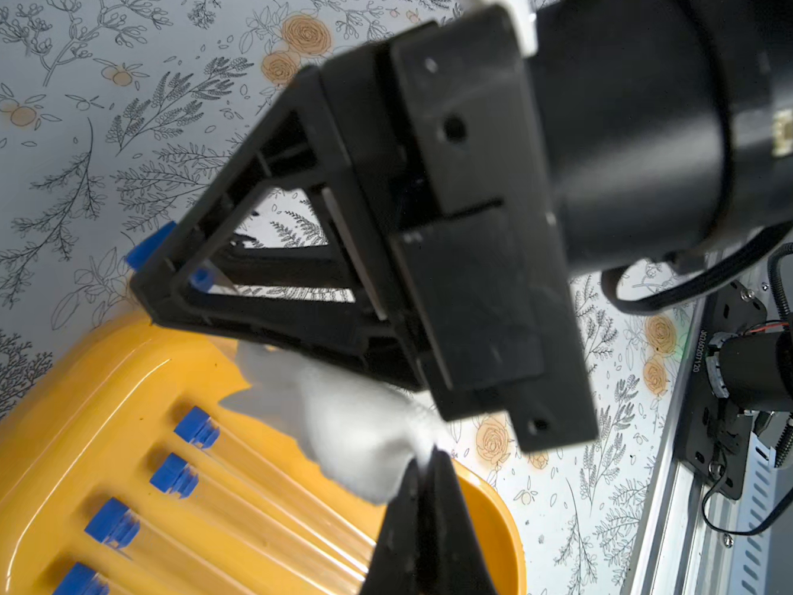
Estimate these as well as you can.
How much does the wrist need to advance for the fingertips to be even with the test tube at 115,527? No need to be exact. 5 centimeters
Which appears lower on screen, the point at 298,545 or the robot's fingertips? the point at 298,545
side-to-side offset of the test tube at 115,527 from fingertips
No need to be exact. left 15 centimeters
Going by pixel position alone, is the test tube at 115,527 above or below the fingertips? below
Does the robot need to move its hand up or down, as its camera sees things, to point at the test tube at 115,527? down
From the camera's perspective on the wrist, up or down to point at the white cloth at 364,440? up
